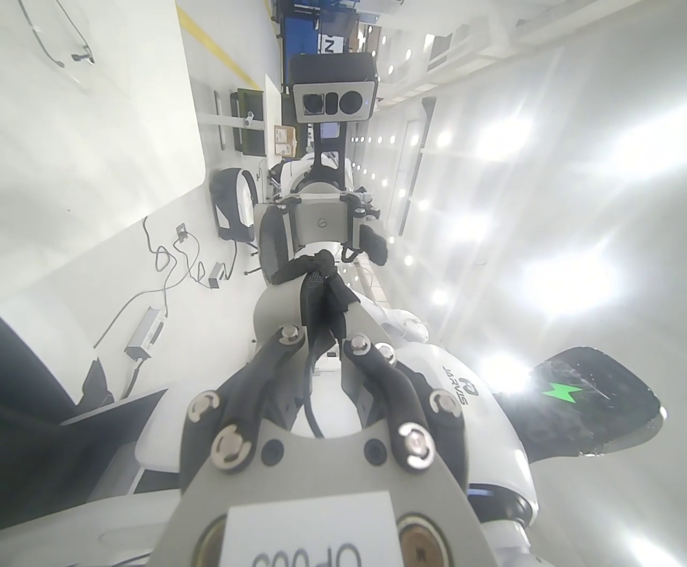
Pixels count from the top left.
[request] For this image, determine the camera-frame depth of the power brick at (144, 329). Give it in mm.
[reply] 1351
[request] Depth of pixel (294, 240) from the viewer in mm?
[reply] 208
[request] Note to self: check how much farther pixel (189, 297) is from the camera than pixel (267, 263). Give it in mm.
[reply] 1686
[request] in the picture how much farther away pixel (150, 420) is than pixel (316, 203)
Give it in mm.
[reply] 170
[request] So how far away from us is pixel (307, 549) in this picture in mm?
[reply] 42
